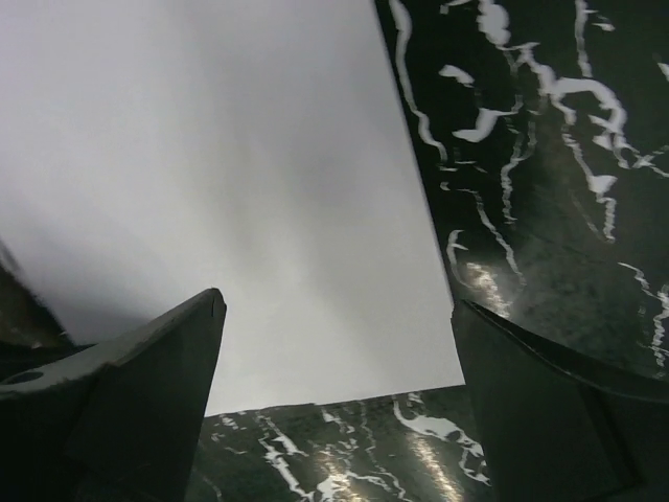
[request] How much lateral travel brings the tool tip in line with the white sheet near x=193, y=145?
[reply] 0.061 m left.
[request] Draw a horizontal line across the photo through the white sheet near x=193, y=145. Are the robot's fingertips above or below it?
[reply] Below.
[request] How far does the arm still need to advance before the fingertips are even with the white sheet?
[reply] ~0.071 m.
